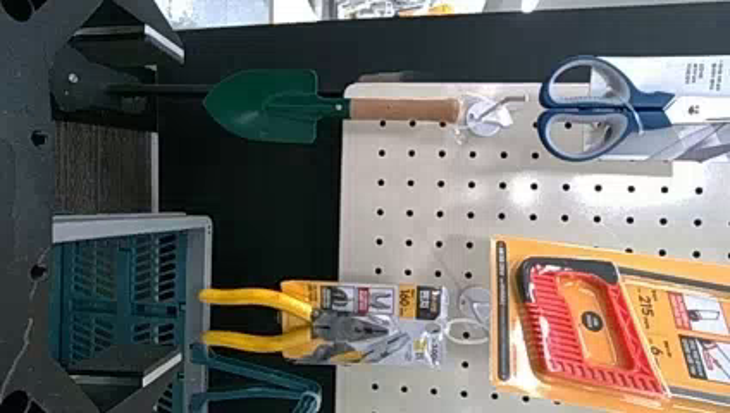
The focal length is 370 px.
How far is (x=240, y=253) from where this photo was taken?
1.532 ft

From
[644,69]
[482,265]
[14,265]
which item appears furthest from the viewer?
[482,265]

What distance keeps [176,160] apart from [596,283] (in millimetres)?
482

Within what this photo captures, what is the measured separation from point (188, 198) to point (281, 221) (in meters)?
0.127

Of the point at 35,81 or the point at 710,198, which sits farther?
the point at 710,198

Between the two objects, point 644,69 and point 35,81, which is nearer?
point 35,81

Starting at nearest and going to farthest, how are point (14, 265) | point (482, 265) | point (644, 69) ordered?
1. point (14, 265)
2. point (644, 69)
3. point (482, 265)

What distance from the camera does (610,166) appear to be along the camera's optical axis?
1.252 ft

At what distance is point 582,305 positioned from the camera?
0.306 m

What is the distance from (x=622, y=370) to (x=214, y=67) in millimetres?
523

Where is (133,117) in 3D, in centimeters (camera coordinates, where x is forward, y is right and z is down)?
(45.6, -28.6, -10.8)

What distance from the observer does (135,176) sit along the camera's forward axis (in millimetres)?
467

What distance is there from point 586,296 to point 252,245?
36.2cm

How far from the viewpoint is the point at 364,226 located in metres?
0.417

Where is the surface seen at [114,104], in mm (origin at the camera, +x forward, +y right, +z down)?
(421, -286, -116)

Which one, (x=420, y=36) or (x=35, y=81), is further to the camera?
(x=420, y=36)

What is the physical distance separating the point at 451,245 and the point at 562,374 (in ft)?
0.534

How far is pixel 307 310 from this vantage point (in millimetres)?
345

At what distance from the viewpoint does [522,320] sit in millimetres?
299

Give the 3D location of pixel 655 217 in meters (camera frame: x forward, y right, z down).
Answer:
(0.379, 0.298, 0.013)

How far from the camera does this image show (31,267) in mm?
74

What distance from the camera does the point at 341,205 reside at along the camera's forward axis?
0.422 metres

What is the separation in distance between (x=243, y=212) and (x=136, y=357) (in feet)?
1.154
